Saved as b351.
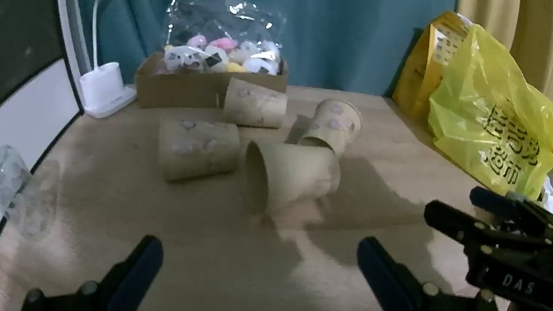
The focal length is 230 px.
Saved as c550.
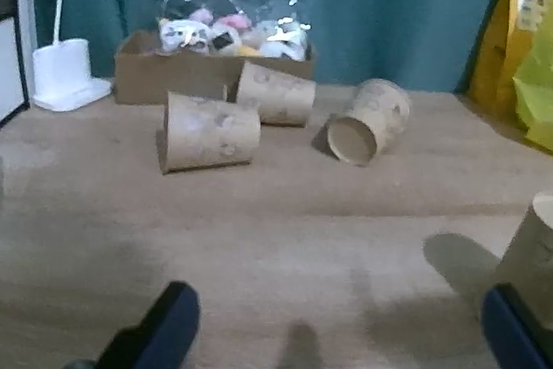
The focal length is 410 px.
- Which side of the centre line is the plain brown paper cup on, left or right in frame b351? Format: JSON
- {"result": "left"}
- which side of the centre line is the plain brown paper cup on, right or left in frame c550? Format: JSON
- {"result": "right"}
